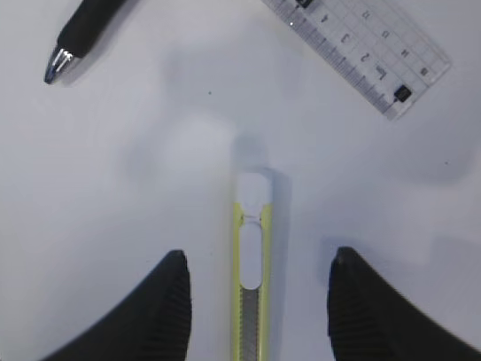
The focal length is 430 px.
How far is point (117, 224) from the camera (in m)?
0.186
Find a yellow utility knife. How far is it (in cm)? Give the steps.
Position in the image: (254, 184)
Edge pixels: (233, 284), (268, 285)
Span in pixels = sqrt((268 - 233)^2 + (285 - 284)^2) = 35 px
Real span: about 1.4 cm
Distance from the camera = focal length * real span / span in pixels = 430 * 1.4 / 35 = 17.2 cm
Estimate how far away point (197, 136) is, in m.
0.174
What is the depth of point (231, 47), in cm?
16.5
